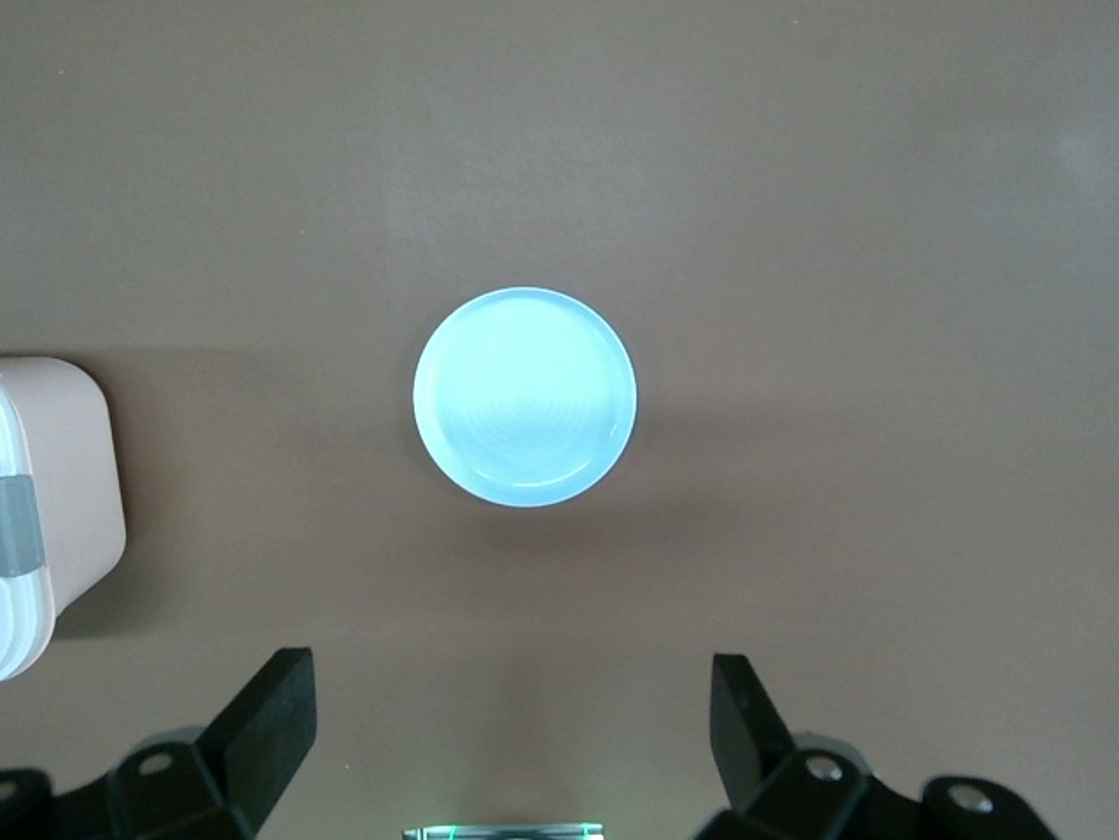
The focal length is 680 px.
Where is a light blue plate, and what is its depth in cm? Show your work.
Position in the image: (527, 389)
Opposite edges: (447, 318), (602, 474)
Span in pixels = √((602 − 447)² + (474 − 318)²) = 220 px
Real span ≈ 18.4 cm
Distance from the camera = focal length × real span ÷ span in pixels = 680 × 18.4 ÷ 220 = 56.9 cm
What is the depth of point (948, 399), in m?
0.590
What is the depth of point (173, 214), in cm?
54.3
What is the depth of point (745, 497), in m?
0.603
